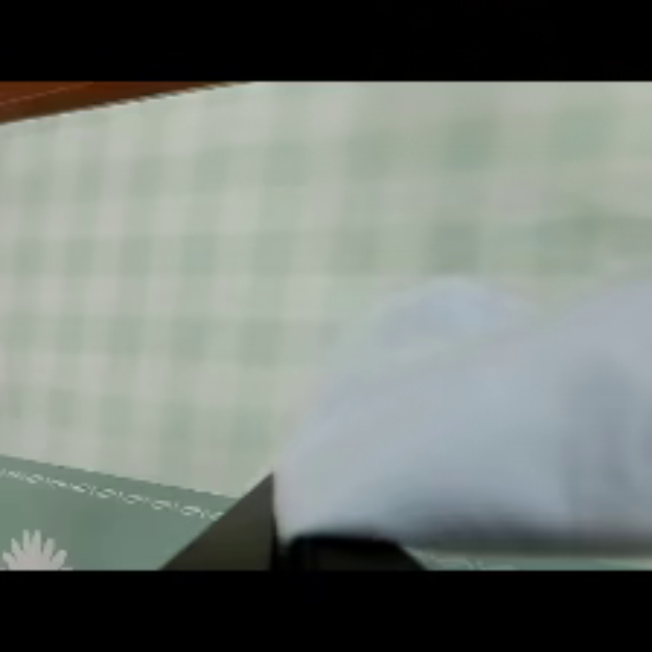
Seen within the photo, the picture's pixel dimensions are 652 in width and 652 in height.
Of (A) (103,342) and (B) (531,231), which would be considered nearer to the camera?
(B) (531,231)

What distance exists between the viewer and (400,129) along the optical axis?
1.745ft

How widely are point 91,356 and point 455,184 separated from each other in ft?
1.302

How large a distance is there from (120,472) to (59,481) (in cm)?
8.6

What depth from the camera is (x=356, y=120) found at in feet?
1.809

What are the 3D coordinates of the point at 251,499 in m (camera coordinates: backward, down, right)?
(-0.172, 0.035, -0.008)

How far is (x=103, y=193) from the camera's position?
0.691m

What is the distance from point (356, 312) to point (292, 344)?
6.4 cm

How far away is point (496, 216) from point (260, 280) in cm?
20.5

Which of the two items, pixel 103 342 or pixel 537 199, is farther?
pixel 103 342

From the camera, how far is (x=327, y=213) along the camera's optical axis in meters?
0.560

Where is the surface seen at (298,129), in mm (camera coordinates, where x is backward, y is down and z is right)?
(-579, -202, 13)

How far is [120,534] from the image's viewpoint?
656 mm

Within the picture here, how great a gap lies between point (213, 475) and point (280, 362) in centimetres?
12.2

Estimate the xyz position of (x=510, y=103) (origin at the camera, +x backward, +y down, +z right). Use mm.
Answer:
(-491, -190, 167)

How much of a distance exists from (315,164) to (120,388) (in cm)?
28.9

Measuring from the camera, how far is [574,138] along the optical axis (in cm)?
46.7

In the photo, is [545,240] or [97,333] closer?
[545,240]

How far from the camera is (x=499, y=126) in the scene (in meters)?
0.494

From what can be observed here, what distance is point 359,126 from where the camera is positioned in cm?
55.0

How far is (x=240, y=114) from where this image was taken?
0.611 m
